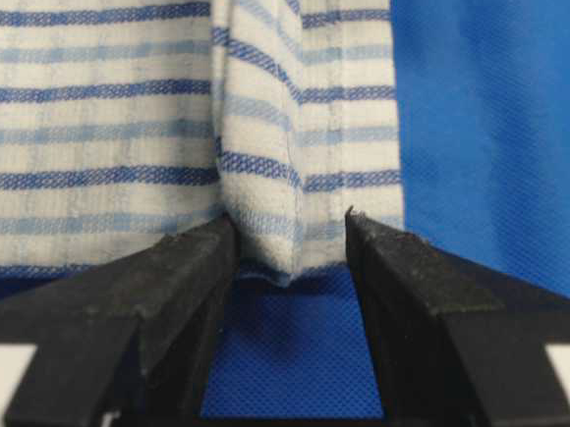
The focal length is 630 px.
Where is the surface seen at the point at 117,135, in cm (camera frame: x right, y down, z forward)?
(-4.8, -2.2, 17.8)

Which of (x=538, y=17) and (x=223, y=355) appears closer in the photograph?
(x=223, y=355)

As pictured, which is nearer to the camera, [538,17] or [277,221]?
[277,221]

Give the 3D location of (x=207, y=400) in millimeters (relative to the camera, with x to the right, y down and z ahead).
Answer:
(-20, 49, 162)

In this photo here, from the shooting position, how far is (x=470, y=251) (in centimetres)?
17.7

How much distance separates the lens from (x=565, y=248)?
177 millimetres

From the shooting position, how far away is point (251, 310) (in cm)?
16.9

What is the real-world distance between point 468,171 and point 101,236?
10.6 cm

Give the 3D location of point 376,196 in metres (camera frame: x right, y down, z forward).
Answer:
(0.026, -0.005, 0.177)

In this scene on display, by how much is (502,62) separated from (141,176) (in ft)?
0.377

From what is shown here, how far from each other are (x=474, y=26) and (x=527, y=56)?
19 millimetres

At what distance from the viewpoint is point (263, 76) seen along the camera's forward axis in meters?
0.165

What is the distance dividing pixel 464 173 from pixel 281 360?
0.247 ft

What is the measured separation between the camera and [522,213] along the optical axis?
0.180 m

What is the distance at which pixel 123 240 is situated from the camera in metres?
0.173

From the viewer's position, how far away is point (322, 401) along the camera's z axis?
0.533 ft

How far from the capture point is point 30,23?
17.9cm

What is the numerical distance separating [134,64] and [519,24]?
0.119 m

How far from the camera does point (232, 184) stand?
0.158 m
